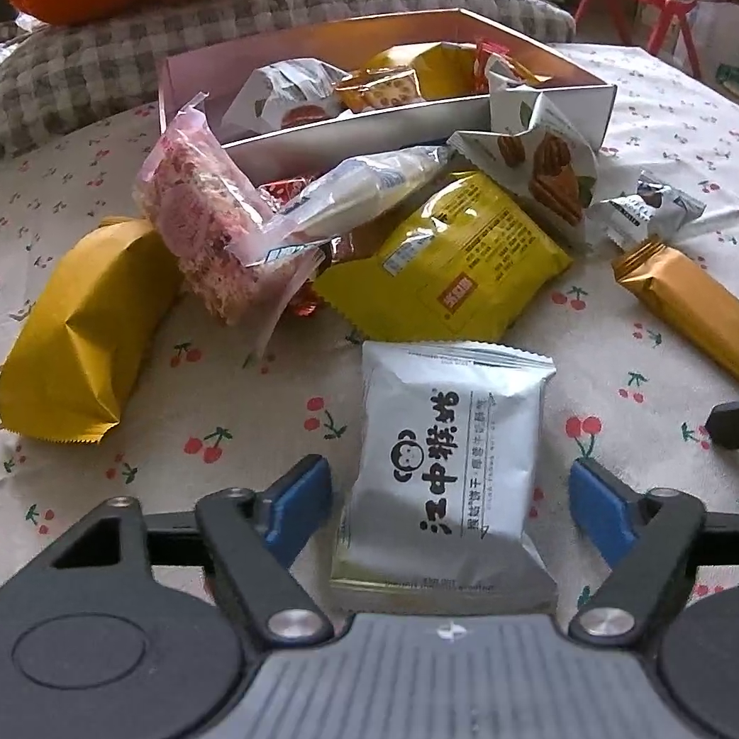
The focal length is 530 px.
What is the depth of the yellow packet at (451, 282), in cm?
18.8
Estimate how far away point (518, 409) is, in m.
0.154
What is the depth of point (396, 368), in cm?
16.1
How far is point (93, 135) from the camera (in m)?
0.313
